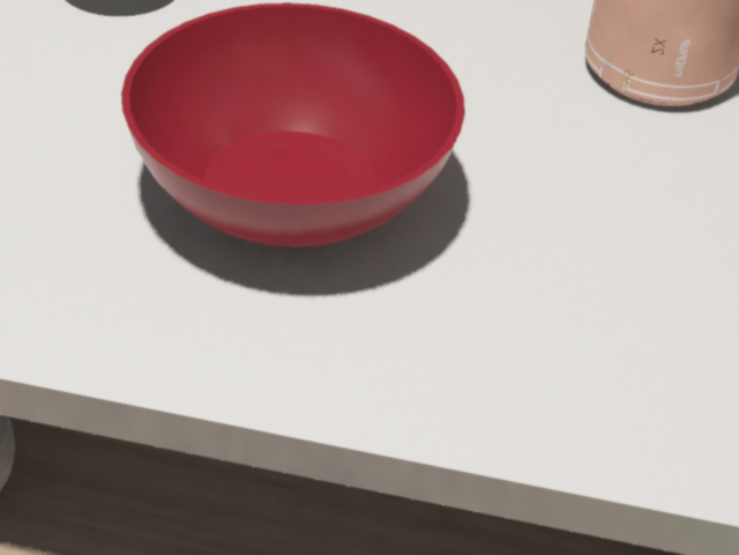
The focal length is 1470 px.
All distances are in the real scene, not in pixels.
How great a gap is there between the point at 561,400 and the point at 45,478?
0.212m

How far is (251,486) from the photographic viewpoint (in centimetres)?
57.7

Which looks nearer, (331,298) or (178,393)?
(178,393)

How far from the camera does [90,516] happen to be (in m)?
0.561

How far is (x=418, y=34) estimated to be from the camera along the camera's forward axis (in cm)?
64.1

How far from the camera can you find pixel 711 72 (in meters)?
0.598

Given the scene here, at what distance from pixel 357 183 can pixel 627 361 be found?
4.89 inches

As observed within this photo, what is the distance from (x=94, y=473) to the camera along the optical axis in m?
0.576

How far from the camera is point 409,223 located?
1.792 feet

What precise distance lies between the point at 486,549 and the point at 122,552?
0.451ft

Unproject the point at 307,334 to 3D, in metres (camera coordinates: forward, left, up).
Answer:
(0.499, 0.021, -0.019)

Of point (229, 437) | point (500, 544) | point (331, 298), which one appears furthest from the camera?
point (500, 544)

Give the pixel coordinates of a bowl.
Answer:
(292, 119)

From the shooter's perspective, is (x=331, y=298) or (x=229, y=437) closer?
(x=229, y=437)

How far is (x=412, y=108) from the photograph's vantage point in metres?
0.558

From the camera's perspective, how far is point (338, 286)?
1.701 feet

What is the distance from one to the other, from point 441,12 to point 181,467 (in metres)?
0.232

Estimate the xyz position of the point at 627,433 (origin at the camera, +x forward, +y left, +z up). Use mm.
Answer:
(476, -83, -50)
